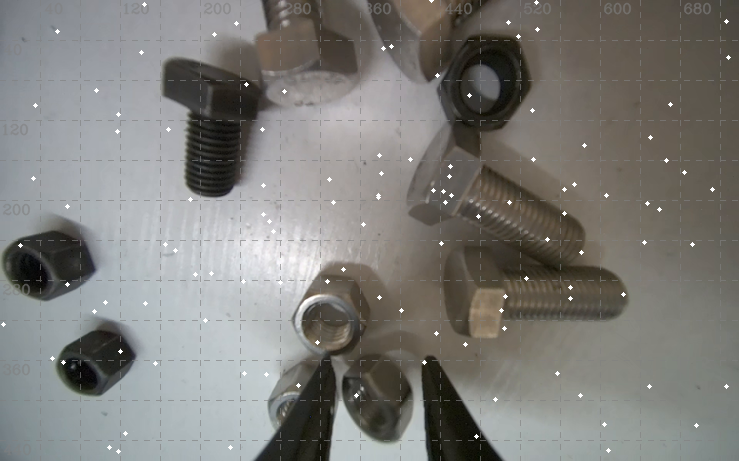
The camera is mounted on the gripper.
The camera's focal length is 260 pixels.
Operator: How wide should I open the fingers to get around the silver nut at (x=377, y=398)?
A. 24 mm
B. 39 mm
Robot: A
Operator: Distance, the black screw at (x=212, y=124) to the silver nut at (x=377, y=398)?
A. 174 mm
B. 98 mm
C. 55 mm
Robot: B
